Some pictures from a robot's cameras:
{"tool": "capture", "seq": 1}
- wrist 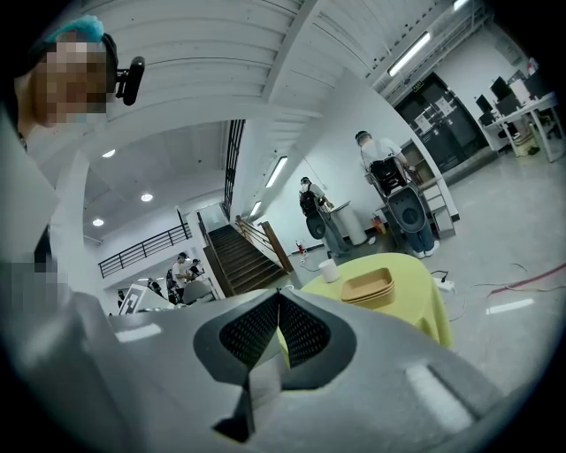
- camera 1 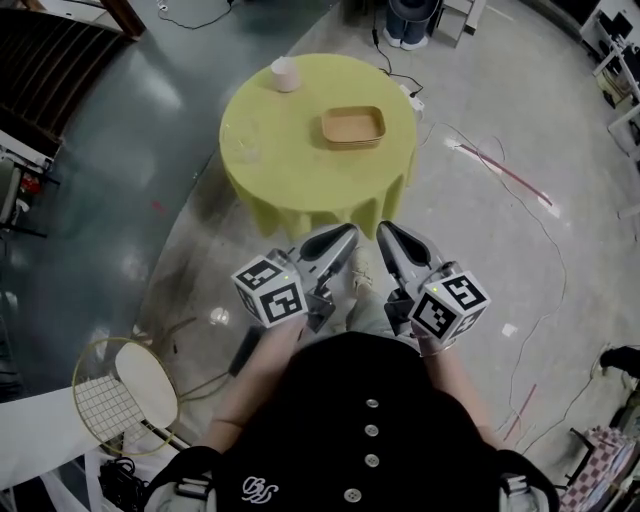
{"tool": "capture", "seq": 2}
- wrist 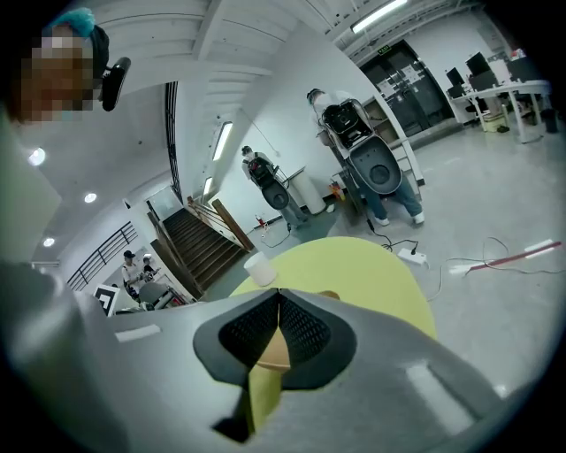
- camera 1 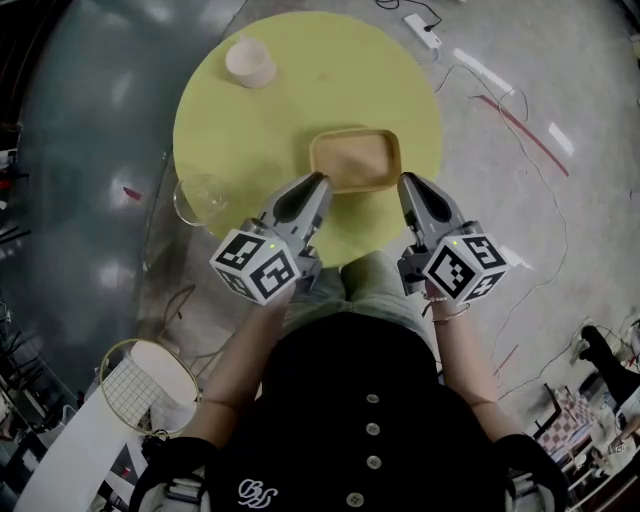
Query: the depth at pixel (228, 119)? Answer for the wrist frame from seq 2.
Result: About 2.18 m from the camera.
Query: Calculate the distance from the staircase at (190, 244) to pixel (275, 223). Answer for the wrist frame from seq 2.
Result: roughly 2.31 m
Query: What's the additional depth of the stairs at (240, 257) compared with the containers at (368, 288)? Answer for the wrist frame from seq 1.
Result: Close to 3.27 m.
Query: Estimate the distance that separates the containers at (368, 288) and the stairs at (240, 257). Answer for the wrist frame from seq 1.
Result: It's about 3.65 m.
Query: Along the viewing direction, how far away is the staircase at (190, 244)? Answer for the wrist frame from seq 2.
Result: Approximately 3.09 m.
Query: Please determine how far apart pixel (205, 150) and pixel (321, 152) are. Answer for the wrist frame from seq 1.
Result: approx 5.04 m
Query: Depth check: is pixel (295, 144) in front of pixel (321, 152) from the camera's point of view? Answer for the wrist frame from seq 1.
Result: nope
